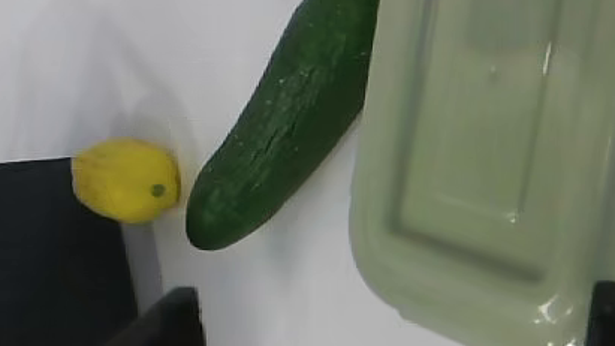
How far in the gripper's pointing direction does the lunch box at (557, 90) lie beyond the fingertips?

6.8 cm

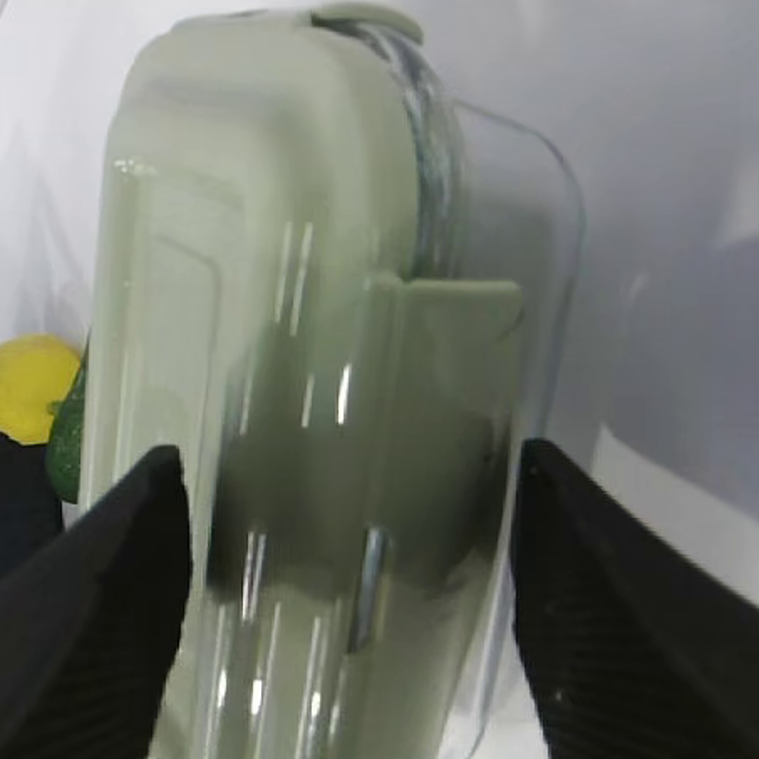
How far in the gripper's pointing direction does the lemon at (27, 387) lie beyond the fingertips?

23.3 cm

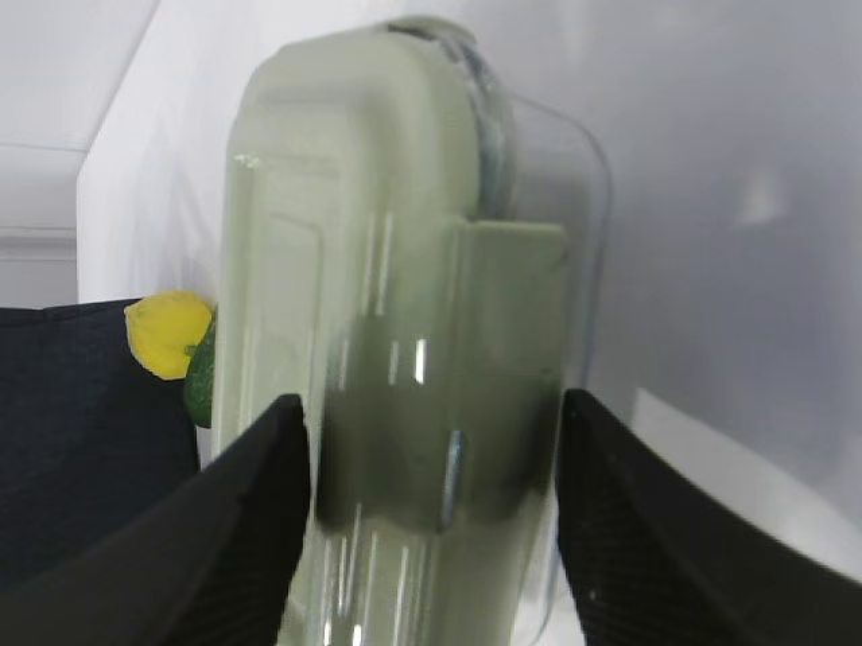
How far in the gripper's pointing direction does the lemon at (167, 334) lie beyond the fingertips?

22.6 cm

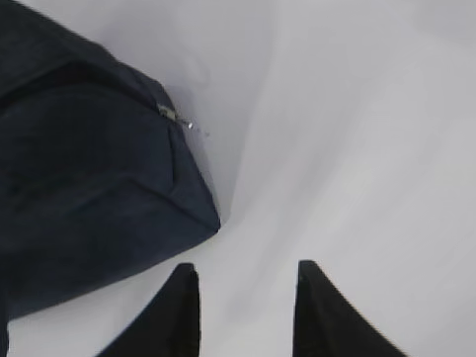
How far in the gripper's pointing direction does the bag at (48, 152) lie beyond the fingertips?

12.2 cm

